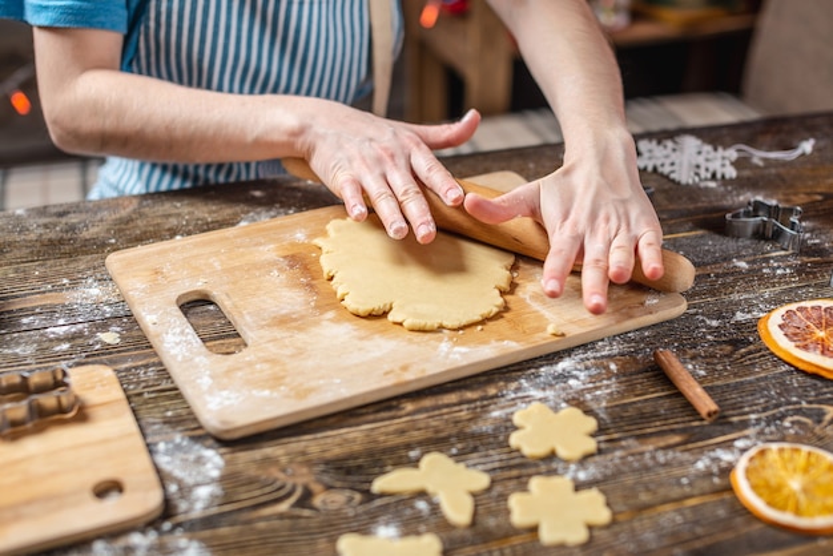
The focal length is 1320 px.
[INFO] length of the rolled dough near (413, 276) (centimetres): 14.0
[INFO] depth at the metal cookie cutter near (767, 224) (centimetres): 107.5
